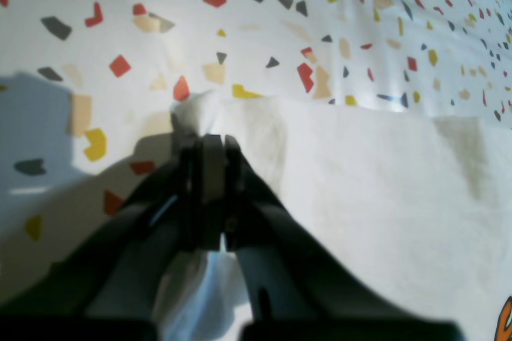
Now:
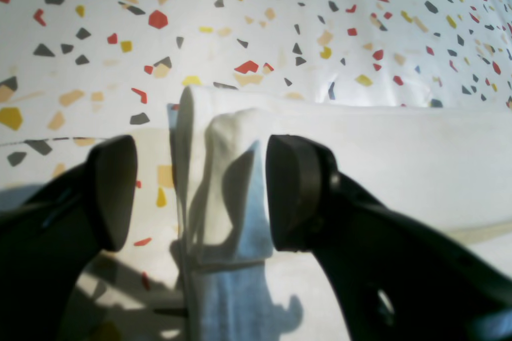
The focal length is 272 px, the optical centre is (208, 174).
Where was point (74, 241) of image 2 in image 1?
on the gripper
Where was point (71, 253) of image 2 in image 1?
on the gripper
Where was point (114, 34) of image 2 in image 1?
out of view
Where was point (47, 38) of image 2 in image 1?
out of view
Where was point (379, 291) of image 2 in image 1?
on the gripper
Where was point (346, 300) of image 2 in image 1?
on the gripper
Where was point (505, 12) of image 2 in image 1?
out of view
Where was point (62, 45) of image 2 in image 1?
out of view
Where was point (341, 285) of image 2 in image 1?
on the gripper
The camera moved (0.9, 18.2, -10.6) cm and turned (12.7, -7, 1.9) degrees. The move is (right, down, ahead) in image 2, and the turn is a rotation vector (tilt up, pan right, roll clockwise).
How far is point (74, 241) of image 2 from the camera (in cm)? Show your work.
In image 1: it moves with the camera, so can't triangulate
Depth by eye: about 7.4 cm
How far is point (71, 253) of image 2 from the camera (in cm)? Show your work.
In image 1: it moves with the camera, so can't triangulate
Depth by eye: about 7.4 cm
